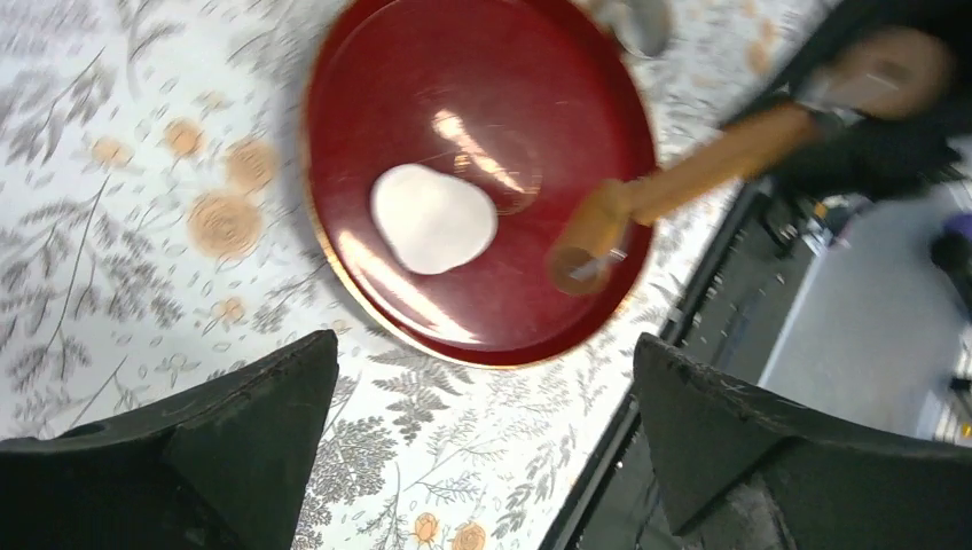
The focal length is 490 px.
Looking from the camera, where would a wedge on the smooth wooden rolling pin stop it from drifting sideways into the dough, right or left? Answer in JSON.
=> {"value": "left"}
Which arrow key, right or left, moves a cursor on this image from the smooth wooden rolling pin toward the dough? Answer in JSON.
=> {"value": "left"}
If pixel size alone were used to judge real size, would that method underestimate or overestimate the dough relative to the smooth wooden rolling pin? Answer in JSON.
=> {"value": "underestimate"}
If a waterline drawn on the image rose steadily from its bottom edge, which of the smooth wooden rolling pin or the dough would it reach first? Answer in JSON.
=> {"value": "the dough"}
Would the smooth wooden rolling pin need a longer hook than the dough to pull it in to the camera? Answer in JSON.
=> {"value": "no"}
